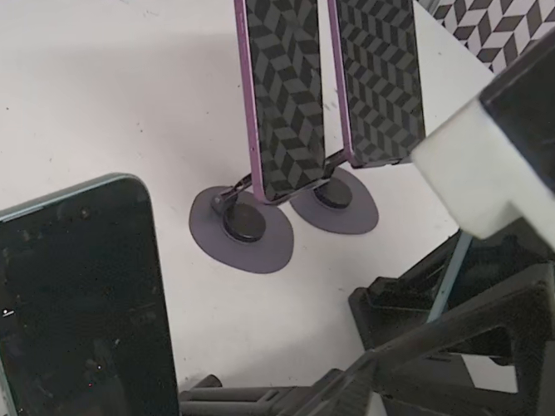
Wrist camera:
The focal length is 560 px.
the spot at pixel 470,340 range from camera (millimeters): 235
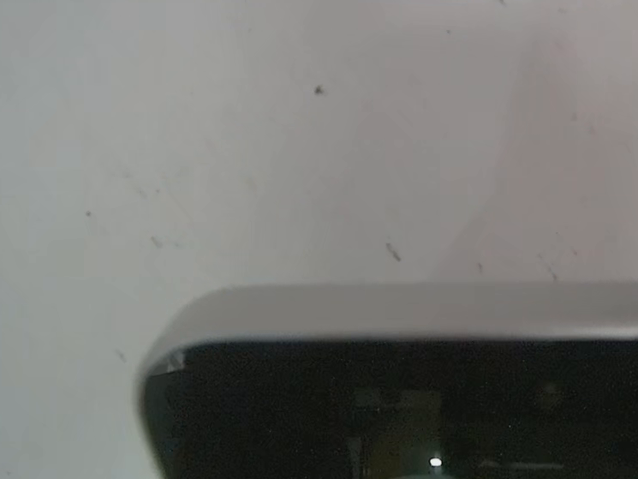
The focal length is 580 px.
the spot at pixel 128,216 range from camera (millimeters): 135
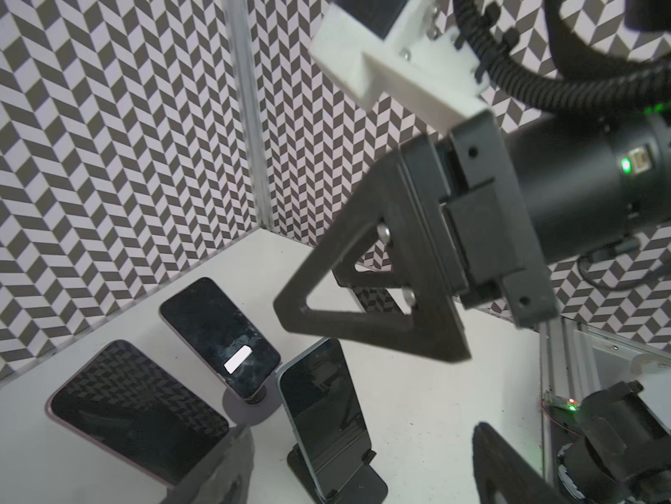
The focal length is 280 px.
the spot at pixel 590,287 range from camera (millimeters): 491
